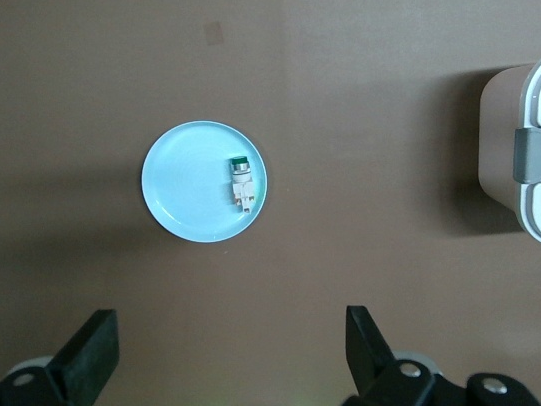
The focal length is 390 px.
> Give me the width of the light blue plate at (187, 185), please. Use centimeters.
~18.4 cm.
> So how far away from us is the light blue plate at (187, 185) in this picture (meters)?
~0.587 m.
